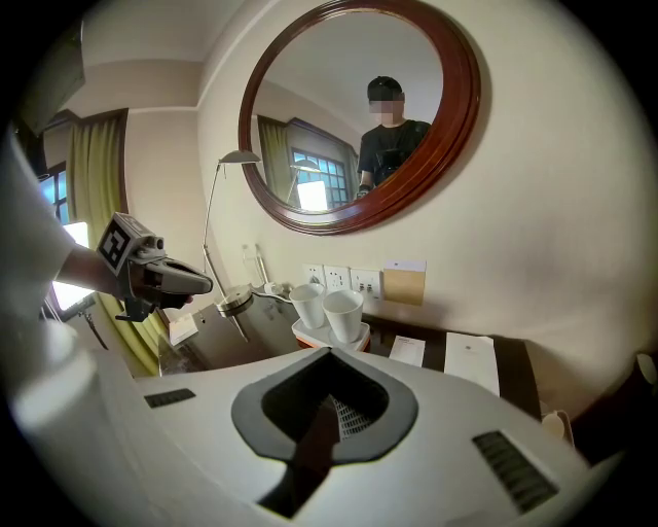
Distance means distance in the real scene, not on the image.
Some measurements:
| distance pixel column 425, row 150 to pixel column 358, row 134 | 15.4 cm |
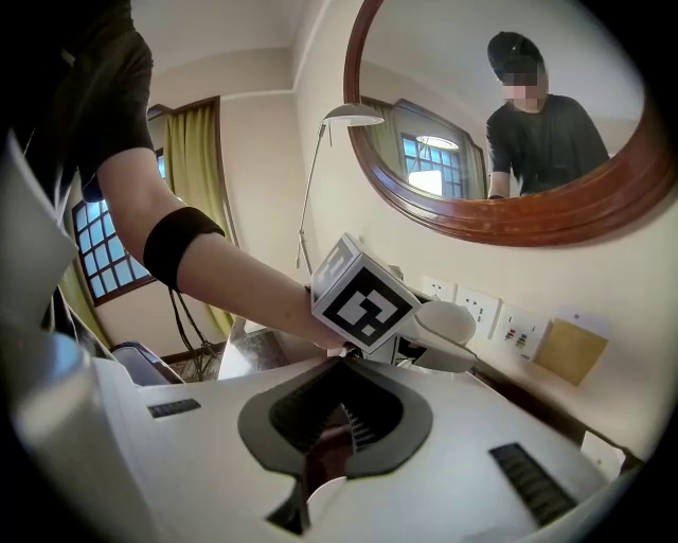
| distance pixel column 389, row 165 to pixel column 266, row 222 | 96.5 cm |
